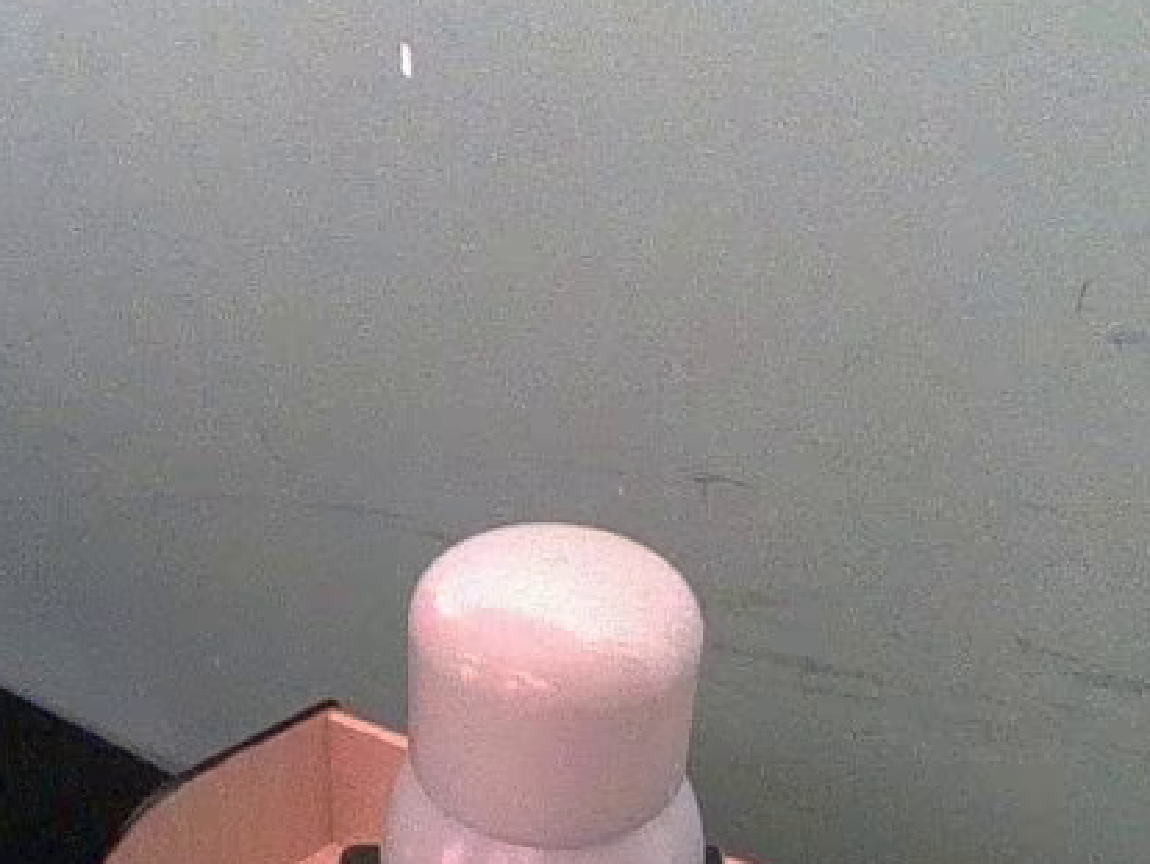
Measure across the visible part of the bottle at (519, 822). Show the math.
True size ≈ 3.8 cm
Edges: (387, 822), (698, 822)
Size in pixels = 698 − 387 = 311 px
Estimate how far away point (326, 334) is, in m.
0.467
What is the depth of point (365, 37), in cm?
41.1
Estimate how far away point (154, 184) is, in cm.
51.0
